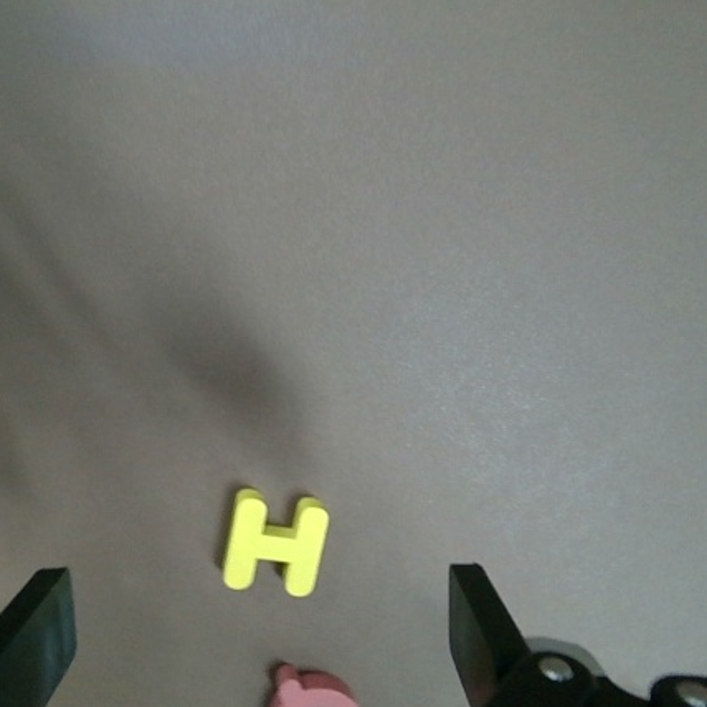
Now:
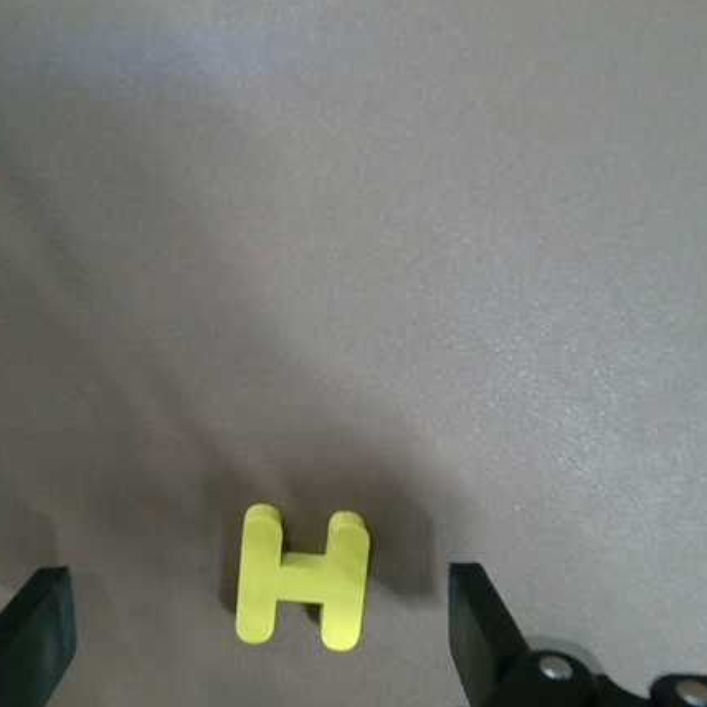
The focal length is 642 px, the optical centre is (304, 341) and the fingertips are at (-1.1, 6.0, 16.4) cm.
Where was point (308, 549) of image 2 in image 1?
[281, 522]
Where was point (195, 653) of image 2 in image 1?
[189, 597]
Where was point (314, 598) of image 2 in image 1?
[284, 559]
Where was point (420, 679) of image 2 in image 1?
[350, 620]
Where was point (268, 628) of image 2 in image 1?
[248, 579]
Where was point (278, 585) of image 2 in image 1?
[258, 548]
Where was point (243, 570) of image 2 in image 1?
[233, 536]
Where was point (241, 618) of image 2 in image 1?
[229, 571]
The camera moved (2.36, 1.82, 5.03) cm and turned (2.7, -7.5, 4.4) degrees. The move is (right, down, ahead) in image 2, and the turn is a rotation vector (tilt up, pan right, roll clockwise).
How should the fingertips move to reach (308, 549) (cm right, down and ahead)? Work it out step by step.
Match in image 1: (281, 522)
Lens distortion: small
With the camera's turn undone = (281, 522) rotated by (-2.7, 7.5, -4.4) degrees = (381, 554)
Shift in x = 381 − 308 = 73 px
Pixels from centre = 381 − 304 = 77 px
Depth = (focal length × move right − pixels from centre × move ahead) ÷ shift = (642 × 2.36 − 77 × 5.03) ÷ 73 = (1515.12 − 387.31) ÷ 73 = 1127.81 ÷ 73 = 15.4 cm
Right of the camera = (x − centre x) × depth ÷ focal length = (308 − 304) × 15.4 ÷ 642 = 0.1 cm
Down from the camera = (y − centre y) × depth ÷ focal length = (549 − 341) × 15.4 ÷ 642 = 5.0 cm
Offset = (right, down, depth) − fingertips = (0.1, 5.0, 15.4) − (-1.1, 6.0, 16.4) = (1.2, -1.0, -1.0) cm
Is that point where the fingertips would close? maybe
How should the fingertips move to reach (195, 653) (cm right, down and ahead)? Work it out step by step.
Match in image 1: (189, 597)
Lens distortion: small
With the camera's turn undone = (189, 597) rotated by (-2.7, 7.5, -4.4) degrees = (294, 634)
Shift in x = 294 − 195 = 99 px
Pixels from centre = 294 − 304 = -10 px
Depth = (focal length × move right − pixels from centre × move ahead) ÷ shift = (642 × 2.36 − (-10) × 5.03) ÷ 99 = (1515.12 − (-50.3)) ÷ 99 = 1565.42 ÷ 99 = 15.8 cm
Right of the camera = (x − centre x) × depth ÷ focal length = (195 − 304) × 15.8 ÷ 642 = -2.7 cm
Down from the camera = (y − centre y) × depth ÷ focal length = (653 − 341) × 15.8 ÷ 642 = 7.7 cm
Offset = (right, down, depth) − fingertips = (-2.7, 7.7, 15.8) − (-1.1, 6.0, 16.4) = (-1.6, 1.7, -0.6) cm
Is that point where the fingertips would close? maybe
